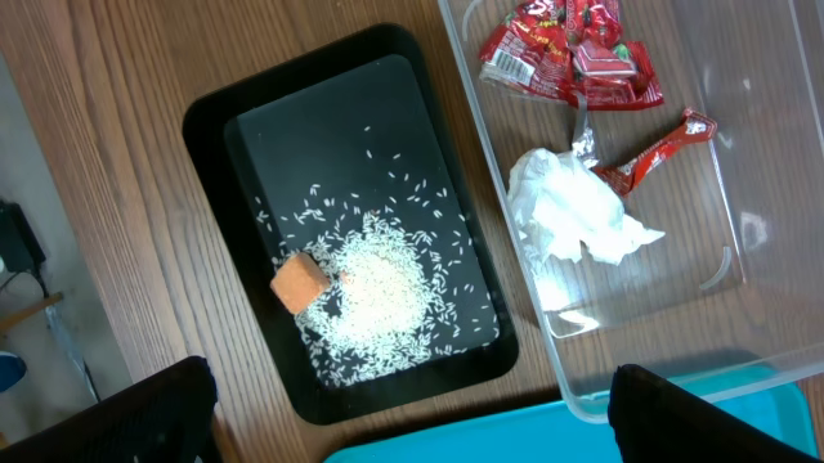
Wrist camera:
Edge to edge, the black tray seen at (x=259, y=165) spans 7.5 in.
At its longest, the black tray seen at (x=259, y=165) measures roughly 10.9 in.
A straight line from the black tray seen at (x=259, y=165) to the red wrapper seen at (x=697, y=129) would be 13.1 in long.
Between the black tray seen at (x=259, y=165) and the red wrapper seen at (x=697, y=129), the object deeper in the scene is the black tray.
